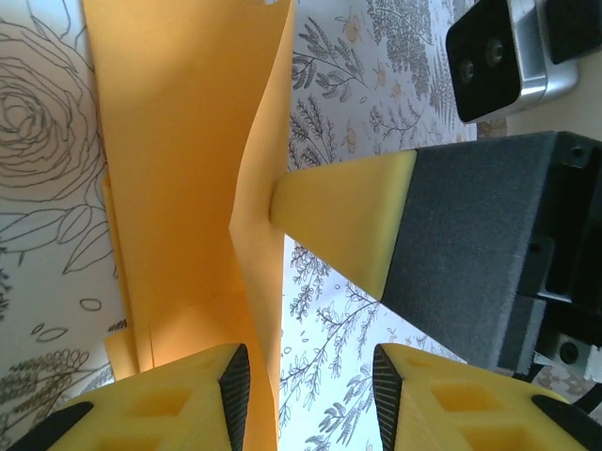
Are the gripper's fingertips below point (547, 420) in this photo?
No.
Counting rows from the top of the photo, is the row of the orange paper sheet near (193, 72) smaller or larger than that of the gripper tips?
The row number is smaller for the orange paper sheet near (193, 72).
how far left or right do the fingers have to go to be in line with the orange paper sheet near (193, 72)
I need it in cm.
Something like 3.8 cm left.
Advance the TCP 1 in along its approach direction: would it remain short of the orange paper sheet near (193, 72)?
yes
